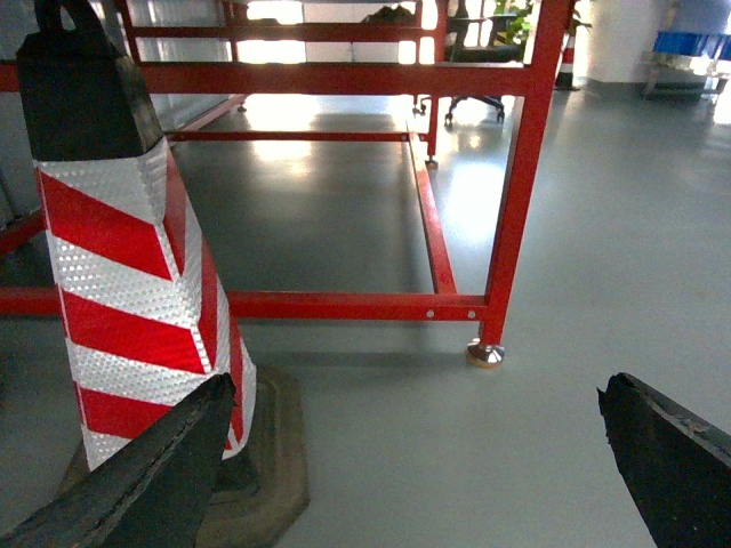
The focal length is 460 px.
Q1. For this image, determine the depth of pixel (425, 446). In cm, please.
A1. 77.9 centimeters

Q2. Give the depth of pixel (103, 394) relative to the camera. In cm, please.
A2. 56.4 centimeters

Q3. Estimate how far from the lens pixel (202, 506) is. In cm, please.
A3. 8.7 centimeters

